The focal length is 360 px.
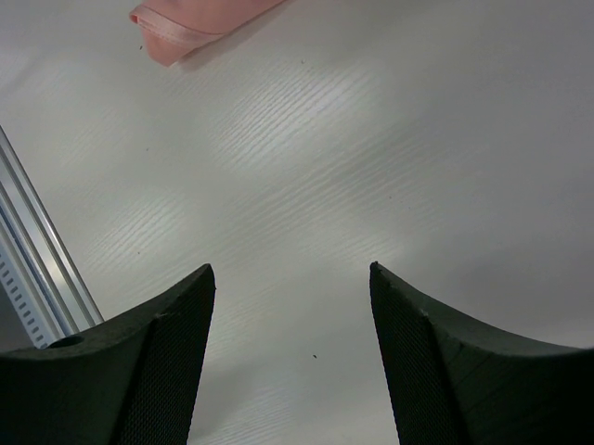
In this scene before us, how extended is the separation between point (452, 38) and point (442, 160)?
0.07m

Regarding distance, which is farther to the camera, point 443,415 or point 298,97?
point 298,97

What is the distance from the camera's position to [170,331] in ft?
0.32

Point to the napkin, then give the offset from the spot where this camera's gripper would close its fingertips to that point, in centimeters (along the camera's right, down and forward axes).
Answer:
[190, 20], offset (-6.8, -15.5, 9.0)

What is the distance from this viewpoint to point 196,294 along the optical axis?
4.81 inches

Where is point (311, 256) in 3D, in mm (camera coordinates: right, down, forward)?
(12, 24, 269)

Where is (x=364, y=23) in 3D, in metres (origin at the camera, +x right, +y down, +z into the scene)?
(0.043, -0.125, 0.226)

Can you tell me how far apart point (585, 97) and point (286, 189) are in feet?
0.60

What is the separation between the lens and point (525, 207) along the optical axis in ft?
0.68

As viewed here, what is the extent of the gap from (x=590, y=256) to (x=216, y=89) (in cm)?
26.6

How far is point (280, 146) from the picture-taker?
263mm

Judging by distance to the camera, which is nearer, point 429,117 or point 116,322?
point 116,322

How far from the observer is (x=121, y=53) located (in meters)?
0.31

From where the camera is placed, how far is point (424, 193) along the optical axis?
0.23 meters

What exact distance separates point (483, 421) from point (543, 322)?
192 mm

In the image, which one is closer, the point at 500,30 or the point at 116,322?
the point at 116,322

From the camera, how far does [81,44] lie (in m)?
0.32

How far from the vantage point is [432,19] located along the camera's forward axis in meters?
0.21
